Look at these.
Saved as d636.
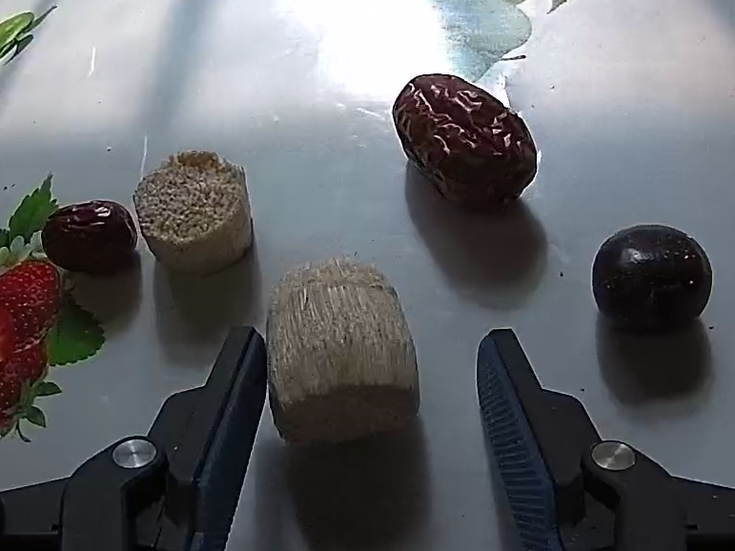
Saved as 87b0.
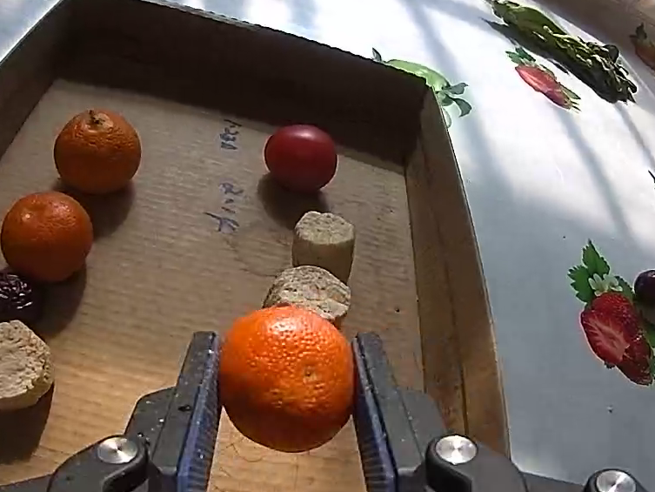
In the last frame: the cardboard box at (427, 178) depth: 25.7cm
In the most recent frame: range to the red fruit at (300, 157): 23.1cm
